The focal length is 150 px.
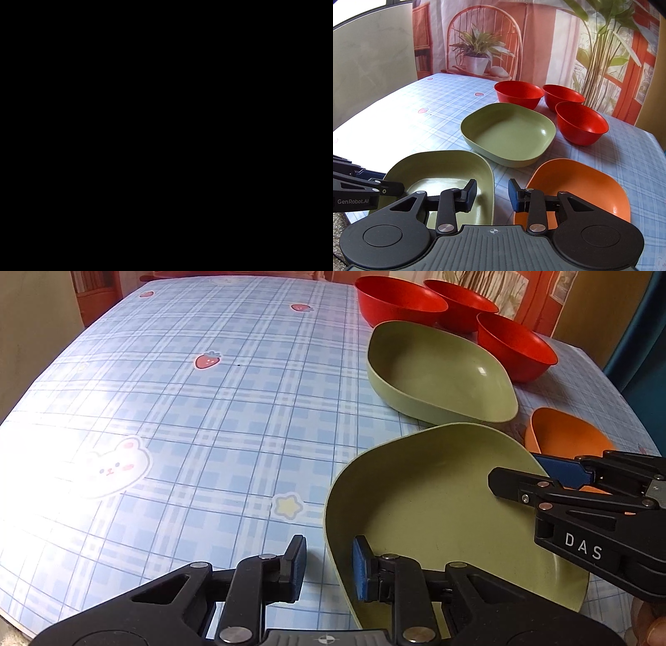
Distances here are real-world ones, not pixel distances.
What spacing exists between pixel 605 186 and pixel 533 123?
0.180 m

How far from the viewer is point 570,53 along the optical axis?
0.433m

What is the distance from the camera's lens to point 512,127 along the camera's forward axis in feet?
1.009

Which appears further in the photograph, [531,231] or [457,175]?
[457,175]

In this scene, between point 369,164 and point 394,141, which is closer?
point 369,164

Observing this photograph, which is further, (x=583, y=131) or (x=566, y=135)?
(x=566, y=135)

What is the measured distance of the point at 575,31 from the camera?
1.212ft

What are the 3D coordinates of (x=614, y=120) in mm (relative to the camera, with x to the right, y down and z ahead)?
(400, -84, 387)

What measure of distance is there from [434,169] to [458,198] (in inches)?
4.43

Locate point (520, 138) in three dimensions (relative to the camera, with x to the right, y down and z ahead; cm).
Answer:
(5.2, -1.4, 28.2)

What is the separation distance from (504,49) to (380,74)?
93.7 centimetres

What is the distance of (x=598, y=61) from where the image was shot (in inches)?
15.11

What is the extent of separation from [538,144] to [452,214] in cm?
22.6

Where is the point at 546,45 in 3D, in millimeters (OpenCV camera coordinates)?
(198, -367, 461)

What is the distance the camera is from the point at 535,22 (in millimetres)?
422

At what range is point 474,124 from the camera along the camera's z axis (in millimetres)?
284

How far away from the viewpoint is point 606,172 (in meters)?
0.222

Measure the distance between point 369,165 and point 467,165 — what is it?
0.644ft

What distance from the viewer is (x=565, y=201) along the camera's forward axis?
0.077 meters

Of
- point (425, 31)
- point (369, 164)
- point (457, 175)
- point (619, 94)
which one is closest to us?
point (457, 175)

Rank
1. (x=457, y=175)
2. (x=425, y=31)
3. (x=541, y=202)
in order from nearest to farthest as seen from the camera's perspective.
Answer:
(x=541, y=202), (x=457, y=175), (x=425, y=31)

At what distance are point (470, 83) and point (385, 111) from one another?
0.292m

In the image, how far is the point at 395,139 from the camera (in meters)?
0.273
